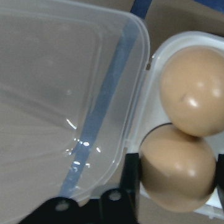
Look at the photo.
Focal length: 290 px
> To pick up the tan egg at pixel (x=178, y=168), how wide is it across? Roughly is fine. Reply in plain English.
Measured across, the tan egg at pixel (x=178, y=168) comes to 0.04 m.
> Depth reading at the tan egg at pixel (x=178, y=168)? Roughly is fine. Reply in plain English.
In camera coordinates, the tan egg at pixel (x=178, y=168) has a depth of 0.14 m.
